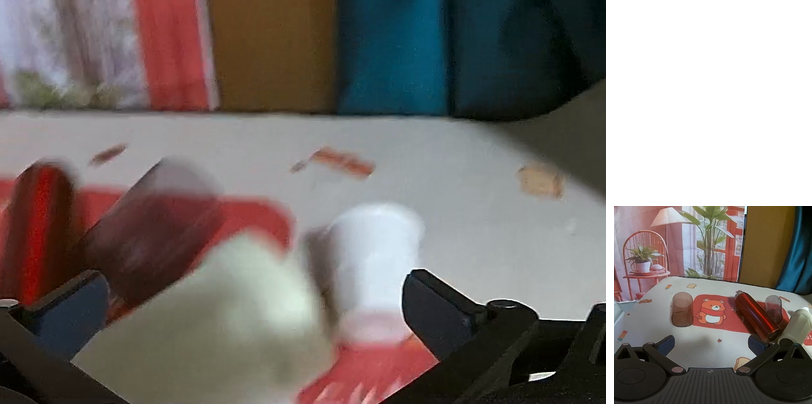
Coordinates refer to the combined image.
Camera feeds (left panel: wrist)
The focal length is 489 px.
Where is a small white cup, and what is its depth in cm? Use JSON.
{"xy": [374, 259], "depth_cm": 26.7}
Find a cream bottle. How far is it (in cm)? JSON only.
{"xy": [214, 324], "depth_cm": 20.7}
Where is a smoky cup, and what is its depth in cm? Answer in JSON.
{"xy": [155, 233], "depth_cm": 30.2}
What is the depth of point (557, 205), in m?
0.36
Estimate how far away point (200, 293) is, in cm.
22.0
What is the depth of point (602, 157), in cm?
38.6
